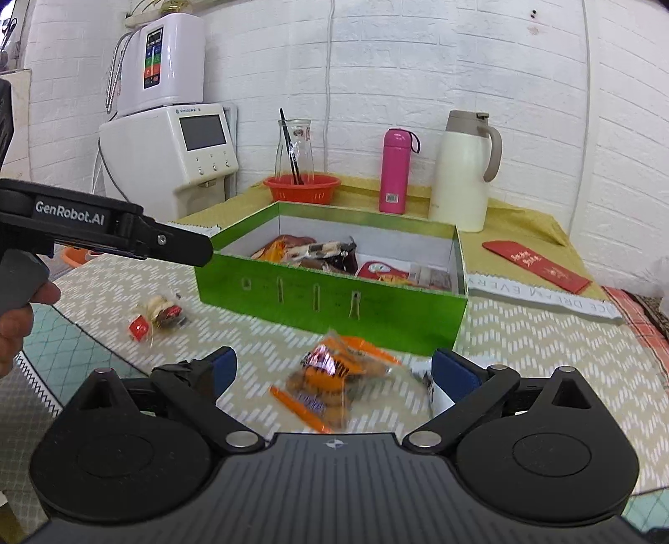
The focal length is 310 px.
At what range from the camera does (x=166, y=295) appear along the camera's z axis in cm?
34.8

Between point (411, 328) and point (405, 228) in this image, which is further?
point (405, 228)

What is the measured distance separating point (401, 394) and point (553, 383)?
17.5 cm

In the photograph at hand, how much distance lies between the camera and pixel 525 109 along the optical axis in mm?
557

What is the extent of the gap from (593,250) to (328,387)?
801mm

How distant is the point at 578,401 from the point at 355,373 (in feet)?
0.509

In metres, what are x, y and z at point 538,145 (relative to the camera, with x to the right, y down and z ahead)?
(0.480, -0.300, 0.580)

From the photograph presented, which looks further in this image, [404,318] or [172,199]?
[172,199]

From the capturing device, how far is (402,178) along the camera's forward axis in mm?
675

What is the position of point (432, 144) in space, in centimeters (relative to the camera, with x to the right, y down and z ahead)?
(23.4, -30.7, 67.8)

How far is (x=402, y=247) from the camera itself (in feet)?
1.467

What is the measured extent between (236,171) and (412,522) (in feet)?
3.110

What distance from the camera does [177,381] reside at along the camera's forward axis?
74mm

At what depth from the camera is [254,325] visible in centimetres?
30.7

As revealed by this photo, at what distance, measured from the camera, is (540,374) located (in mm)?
242

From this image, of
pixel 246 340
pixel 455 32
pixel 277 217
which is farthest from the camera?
pixel 455 32

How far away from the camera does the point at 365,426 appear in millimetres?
205

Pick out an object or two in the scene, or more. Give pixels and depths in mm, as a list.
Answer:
- orange packet [335, 377]: 198 mm
- green box [330, 301]: 277 mm
- small snack [157, 316]: 276 mm
